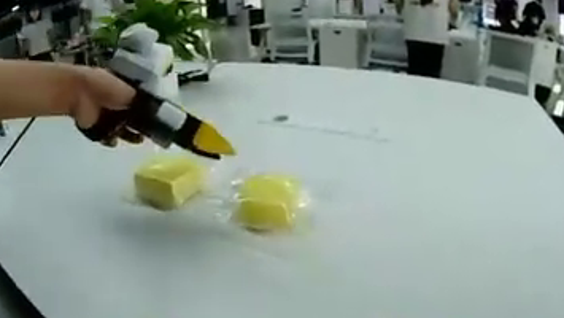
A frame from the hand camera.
[request] 3 inches wide hole, the yellow silicone block seen at (169, 180) pass or not
A: No
B: Yes
[reply] A: No
